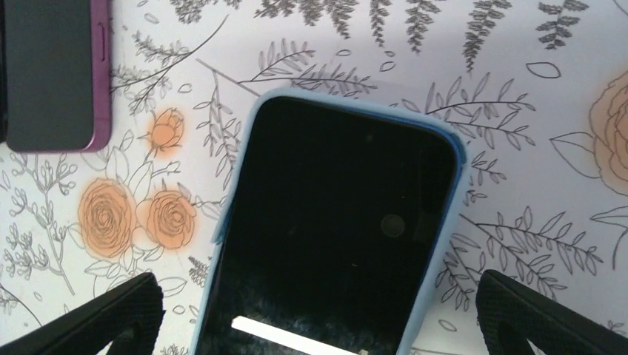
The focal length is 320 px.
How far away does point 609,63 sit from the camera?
0.290 feet

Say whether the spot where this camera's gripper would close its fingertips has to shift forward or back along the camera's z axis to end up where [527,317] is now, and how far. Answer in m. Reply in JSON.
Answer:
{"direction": "back", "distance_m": 0.023}

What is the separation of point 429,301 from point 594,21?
3.75 inches

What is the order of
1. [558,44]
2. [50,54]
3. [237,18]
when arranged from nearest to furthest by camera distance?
[558,44]
[237,18]
[50,54]

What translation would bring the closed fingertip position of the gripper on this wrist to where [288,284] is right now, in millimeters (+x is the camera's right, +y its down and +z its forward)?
(-11, 2, 14)

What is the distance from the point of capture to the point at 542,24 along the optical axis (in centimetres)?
9.4

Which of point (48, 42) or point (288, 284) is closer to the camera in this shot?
point (288, 284)

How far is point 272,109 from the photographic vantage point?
0.357 ft

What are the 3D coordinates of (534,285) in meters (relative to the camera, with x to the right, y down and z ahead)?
(0.066, 0.032, 0.095)

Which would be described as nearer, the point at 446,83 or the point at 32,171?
the point at 446,83

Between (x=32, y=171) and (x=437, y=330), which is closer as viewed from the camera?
(x=437, y=330)

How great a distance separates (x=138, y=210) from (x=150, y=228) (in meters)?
0.011

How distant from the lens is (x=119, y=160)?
15.1 centimetres

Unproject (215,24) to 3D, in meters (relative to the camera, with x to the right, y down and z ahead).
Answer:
(-0.042, -0.065, 0.132)

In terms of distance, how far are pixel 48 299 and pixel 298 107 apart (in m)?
0.176

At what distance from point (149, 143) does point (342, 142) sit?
0.094 meters

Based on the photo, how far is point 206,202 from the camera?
13.4 centimetres

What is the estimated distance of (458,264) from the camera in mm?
102

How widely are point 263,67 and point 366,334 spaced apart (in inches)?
4.10

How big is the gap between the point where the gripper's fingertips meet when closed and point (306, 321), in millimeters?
21

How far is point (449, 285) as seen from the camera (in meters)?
0.103

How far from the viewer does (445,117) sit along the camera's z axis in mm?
103

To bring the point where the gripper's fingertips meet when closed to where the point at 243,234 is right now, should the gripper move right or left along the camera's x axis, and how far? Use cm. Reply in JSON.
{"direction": "left", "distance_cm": 2.8}

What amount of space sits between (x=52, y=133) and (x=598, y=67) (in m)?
0.219

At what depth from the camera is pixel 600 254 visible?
0.089 metres

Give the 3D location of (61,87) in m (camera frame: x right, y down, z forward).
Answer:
(-0.123, -0.045, 0.152)

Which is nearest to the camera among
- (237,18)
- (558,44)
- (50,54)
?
(558,44)
